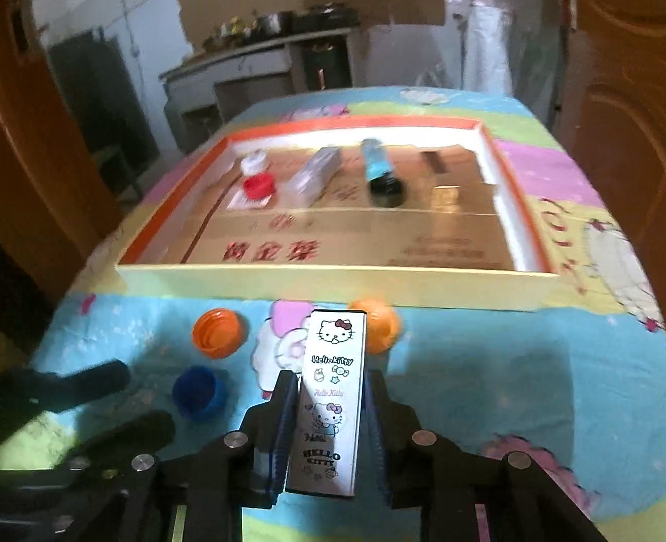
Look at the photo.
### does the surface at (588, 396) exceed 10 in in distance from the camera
no

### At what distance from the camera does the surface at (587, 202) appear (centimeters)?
22.5 cm

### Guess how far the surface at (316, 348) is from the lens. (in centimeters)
12.5 cm

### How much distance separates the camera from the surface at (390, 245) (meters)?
0.211 m

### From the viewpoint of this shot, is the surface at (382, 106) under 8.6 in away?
no

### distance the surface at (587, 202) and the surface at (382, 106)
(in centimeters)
32.2 cm

